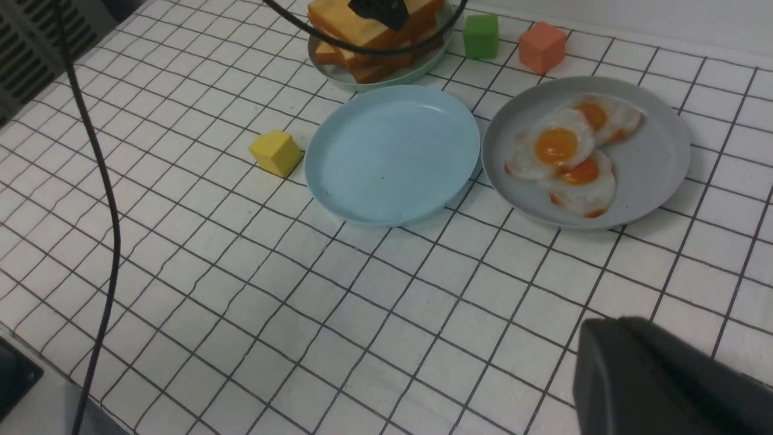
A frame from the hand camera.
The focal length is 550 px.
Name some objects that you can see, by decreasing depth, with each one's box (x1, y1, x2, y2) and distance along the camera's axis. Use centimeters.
1. light green plate: [308, 2, 454, 92], 67.2 cm
2. bread slice: [315, 41, 344, 66], 65.1 cm
3. bread slice: [350, 63, 400, 84], 63.7 cm
4. green cube: [463, 14, 499, 59], 62.4 cm
5. red cube: [519, 22, 566, 75], 59.0 cm
6. light blue plate: [304, 85, 481, 226], 58.7 cm
7. yellow cube: [249, 130, 303, 178], 58.4 cm
8. fried egg: [570, 95, 643, 146], 54.5 cm
9. fried egg: [505, 108, 595, 180], 53.2 cm
10. gray plate: [481, 77, 690, 229], 51.8 cm
11. fried egg: [539, 150, 616, 218], 51.2 cm

